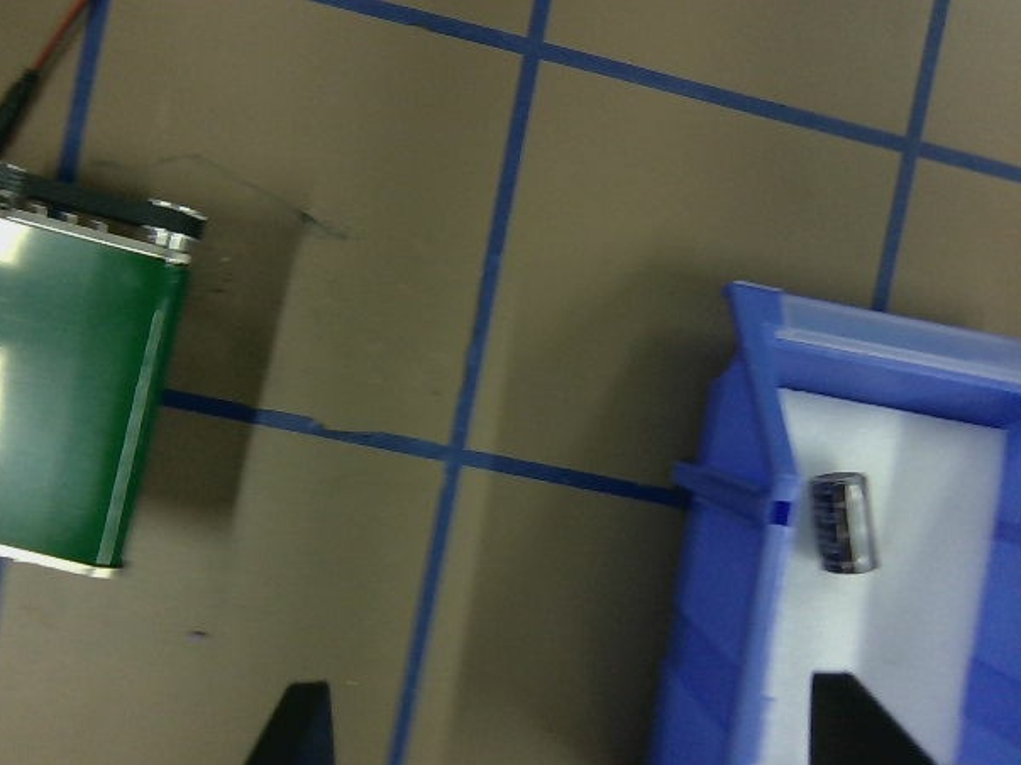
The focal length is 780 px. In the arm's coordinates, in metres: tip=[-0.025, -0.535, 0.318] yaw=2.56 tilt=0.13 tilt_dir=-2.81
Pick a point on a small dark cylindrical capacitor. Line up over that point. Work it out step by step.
Small dark cylindrical capacitor: pixel (838, 510)
Where the gripper would land: (488, 506)
Error right in the picture ≈ 0.201 m
Error up in the picture ≈ -0.004 m
Picture right, in the arm's axes = (cos(yaw), sin(yaw)) = (cos(2.56), sin(2.56)) = (-0.836, 0.549)
Picture up, in the arm's axes = (-sin(yaw), cos(yaw)) = (-0.549, -0.836)
Move = error right × picture right + error up × picture up = 0.201 × (-0.836, 0.549) + (-0.004) × (-0.549, -0.836) = (-0.166, 0.114) m
Goal = tip + move = (-0.025, -0.535) + (-0.166, 0.114) = (-0.191, -0.421) m
Distance to move = √((-0.166)² + 0.114²) = 0.201 m
Lined up to begin with (within 0.02 m)? 0.201 ≥ 0.02, so no
